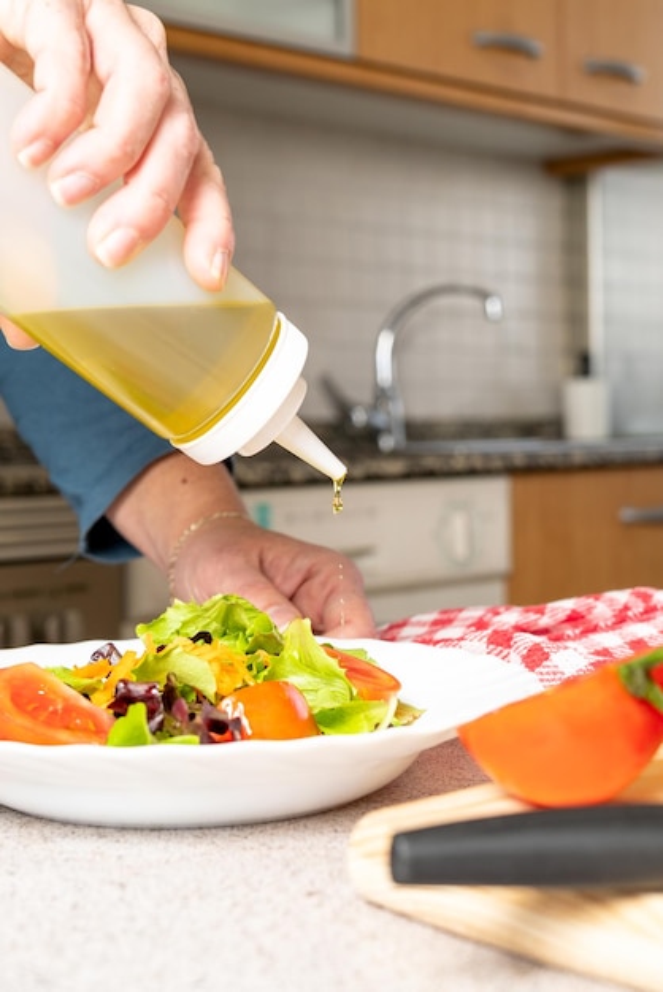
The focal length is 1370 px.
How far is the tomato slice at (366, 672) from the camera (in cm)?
71.6
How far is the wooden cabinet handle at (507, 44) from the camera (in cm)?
283.0
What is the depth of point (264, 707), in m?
0.64
